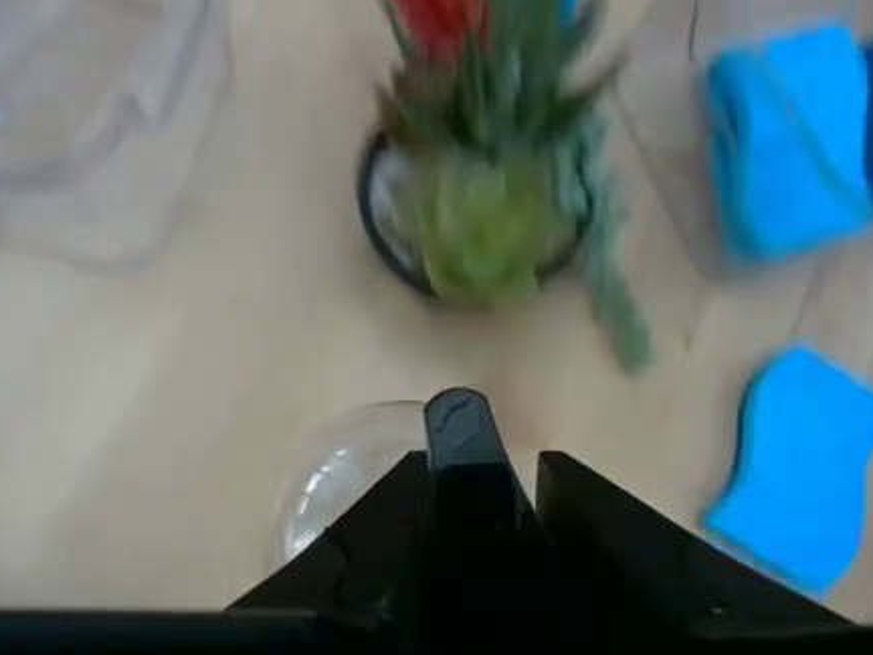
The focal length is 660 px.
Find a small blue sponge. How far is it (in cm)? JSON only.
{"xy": [787, 514], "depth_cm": 30.1}
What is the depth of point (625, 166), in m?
0.354
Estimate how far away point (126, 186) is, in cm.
32.0
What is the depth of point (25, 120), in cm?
32.1
